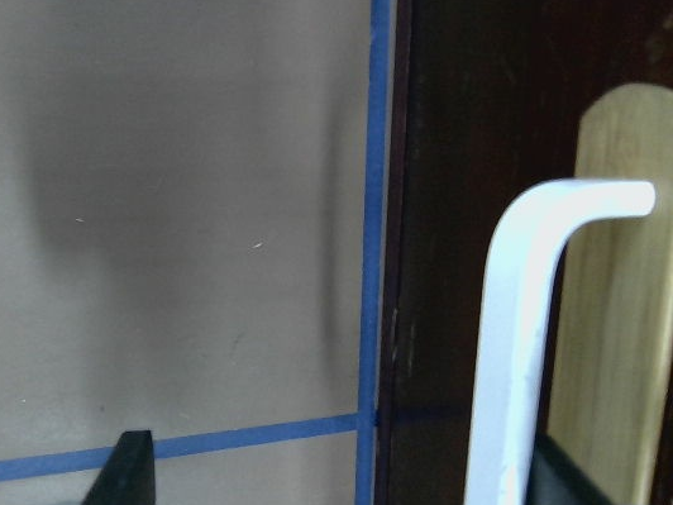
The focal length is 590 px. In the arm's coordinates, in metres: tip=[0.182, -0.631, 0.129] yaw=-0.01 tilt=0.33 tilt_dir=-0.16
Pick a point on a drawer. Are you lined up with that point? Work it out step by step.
Drawer: at (623, 332)
Where the gripper would land: (219, 271)
Offset right in the image ≈ 0.075 m
Offset up in the image ≈ 0.018 m (measured in the arm's xy plane; from this camera angle, the point appears below the landing spot)
Image right, in the arm's axes = (cos(yaw), sin(yaw)) = (cos(-0.01), sin(-0.01)) = (1.000, -0.010)
Image up, in the arm's axes = (-sin(yaw), cos(yaw)) = (0.010, 1.000)
Move = offset right × image right + offset up × image up = 0.075 × (1.000, -0.010) + 0.018 × (0.010, 1.000) = (0.075, 0.017) m
Goal = tip + move = (0.182, -0.631) + (0.075, 0.017) = (0.257, -0.614) m
Distance to move = √(0.075² + 0.017²) = 0.077 m
Lined up (within 0.02 m)? 0.077 ≥ 0.02, so no
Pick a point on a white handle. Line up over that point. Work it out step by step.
White handle: at (509, 382)
Where the gripper would land: (219, 271)
Offset right in the image ≈ 0.032 m
Offset up in the image ≈ 0.015 m (measured in the arm's xy plane; from this camera angle, the point appears below the landing spot)
Image right, in the arm's axes = (cos(yaw), sin(yaw)) = (cos(-0.01), sin(-0.01)) = (1.000, -0.010)
Image up, in the arm's axes = (-sin(yaw), cos(yaw)) = (0.010, 1.000)
Move = offset right × image right + offset up × image up = 0.032 × (1.000, -0.010) + 0.015 × (0.010, 1.000) = (0.032, 0.015) m
Goal = tip + move = (0.182, -0.631) + (0.032, 0.015) = (0.214, -0.616) m
Distance to move = √(0.032² + 0.015²) = 0.035 m
Lined up before moving (within 0.02 m)? 0.035 ≥ 0.02, so no
